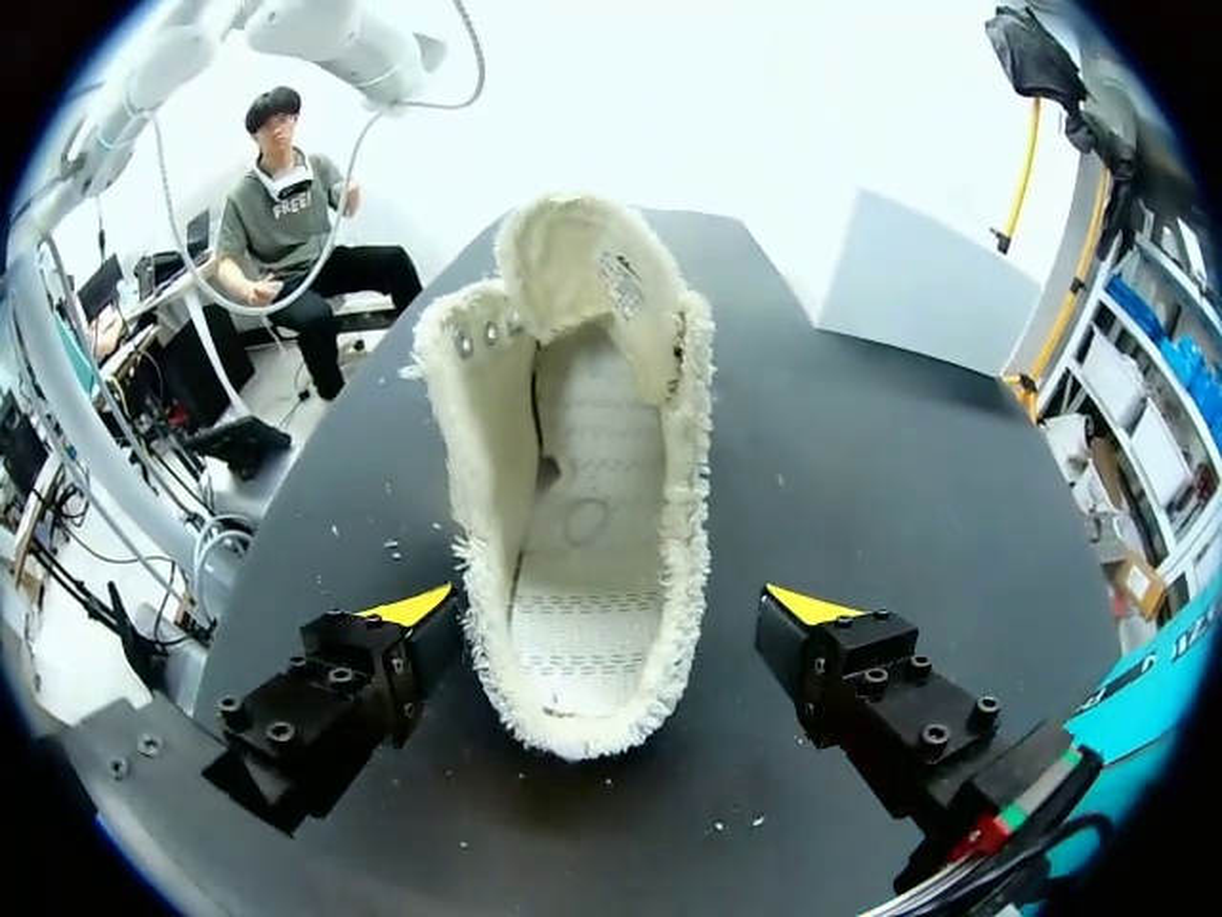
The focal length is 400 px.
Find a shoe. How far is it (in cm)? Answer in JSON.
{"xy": [566, 367], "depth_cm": 17.9}
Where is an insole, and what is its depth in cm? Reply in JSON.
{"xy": [587, 597], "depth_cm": 14.7}
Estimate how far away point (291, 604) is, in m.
0.138
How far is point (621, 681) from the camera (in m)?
0.125
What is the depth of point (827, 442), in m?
0.228
